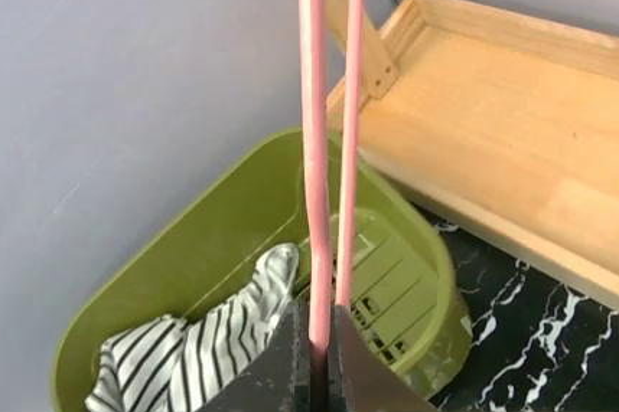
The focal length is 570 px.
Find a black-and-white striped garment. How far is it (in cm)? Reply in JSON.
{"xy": [166, 366], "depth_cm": 58.8}
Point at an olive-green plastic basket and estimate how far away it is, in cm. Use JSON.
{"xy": [410, 309], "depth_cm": 57.6}
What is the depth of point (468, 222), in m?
0.578
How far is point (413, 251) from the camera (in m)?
0.596
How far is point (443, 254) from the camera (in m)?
0.421
